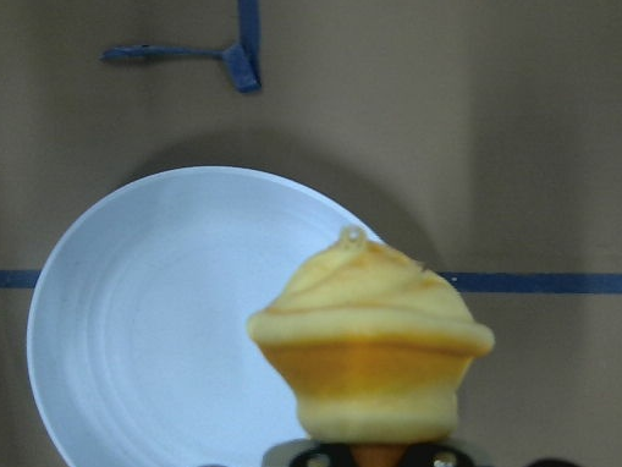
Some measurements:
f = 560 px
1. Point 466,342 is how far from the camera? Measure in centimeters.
11.0 centimeters, roughly.
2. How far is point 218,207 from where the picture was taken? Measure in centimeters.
27.5 centimeters or so.
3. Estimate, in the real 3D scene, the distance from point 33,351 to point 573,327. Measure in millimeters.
Looks like 263 millimeters.
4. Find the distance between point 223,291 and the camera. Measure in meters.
The depth is 0.289 meters.
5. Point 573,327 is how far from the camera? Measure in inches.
It's about 10.6 inches away.
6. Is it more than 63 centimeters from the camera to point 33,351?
no
